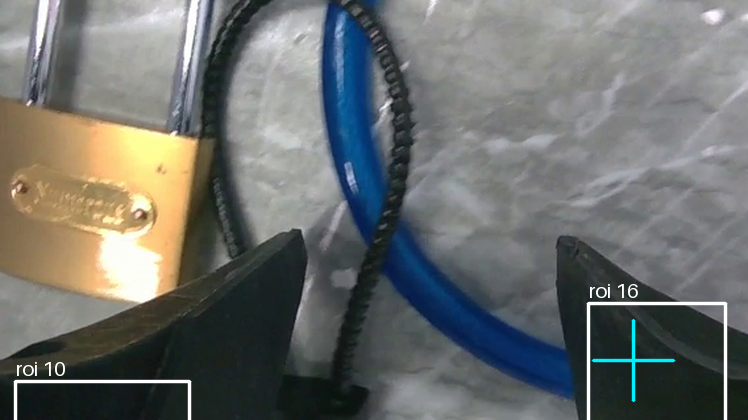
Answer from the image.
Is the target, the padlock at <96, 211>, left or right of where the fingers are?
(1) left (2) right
1
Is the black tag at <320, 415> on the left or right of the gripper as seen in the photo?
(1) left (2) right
1
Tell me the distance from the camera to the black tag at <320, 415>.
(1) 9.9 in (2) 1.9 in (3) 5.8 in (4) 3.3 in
3
